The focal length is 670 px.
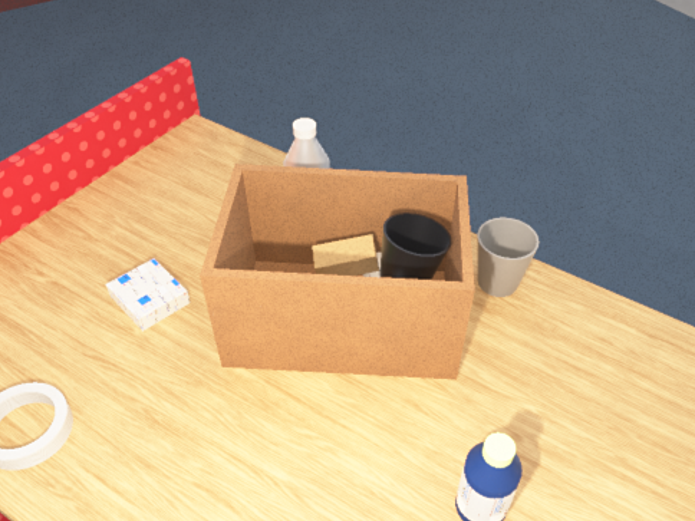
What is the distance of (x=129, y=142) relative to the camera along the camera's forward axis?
115.4 cm

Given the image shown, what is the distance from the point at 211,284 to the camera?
74.6 centimetres

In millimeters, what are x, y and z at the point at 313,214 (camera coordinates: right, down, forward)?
(-44, -62, 913)

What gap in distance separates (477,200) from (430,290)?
148.4 cm

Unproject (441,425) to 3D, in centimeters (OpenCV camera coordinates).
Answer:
(11.4, 19.9, 79.4)

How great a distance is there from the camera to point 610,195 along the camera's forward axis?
216.8 cm

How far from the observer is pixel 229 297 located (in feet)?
2.49

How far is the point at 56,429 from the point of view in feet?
2.53

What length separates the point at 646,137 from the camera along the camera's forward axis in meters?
2.40

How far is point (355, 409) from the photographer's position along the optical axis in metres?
0.81

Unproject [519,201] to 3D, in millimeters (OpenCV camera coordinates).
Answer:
(561, -191, 2148)

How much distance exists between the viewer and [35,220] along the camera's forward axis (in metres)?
1.05

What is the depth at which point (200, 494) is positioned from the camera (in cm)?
73.8
